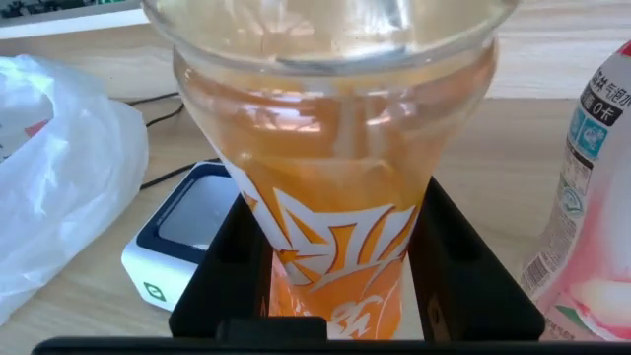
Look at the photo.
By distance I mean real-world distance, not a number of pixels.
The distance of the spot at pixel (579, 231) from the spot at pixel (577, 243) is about 7 mm.
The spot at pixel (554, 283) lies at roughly 166 mm from the camera.
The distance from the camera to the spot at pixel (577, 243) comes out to 147 mm.
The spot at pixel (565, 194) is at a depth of 144 mm.
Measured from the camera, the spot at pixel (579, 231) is 143 mm away.
